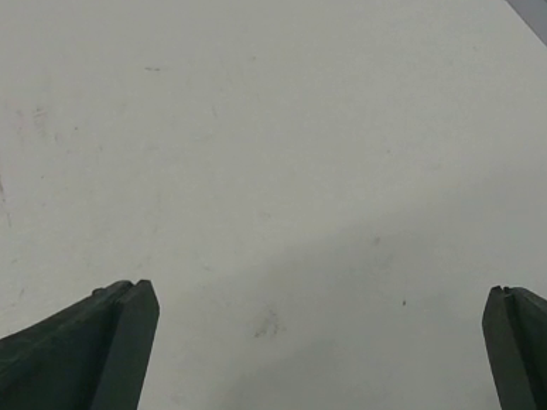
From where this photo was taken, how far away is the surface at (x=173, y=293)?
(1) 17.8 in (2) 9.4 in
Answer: 2
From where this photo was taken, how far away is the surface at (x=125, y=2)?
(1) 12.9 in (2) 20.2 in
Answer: 1
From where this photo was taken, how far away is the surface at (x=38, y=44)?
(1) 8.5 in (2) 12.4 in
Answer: 2
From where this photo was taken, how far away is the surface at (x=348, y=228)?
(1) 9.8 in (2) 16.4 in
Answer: 1
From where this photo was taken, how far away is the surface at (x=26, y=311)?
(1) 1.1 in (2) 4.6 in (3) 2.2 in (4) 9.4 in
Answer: 4
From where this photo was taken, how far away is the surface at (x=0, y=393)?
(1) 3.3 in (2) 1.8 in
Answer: 1
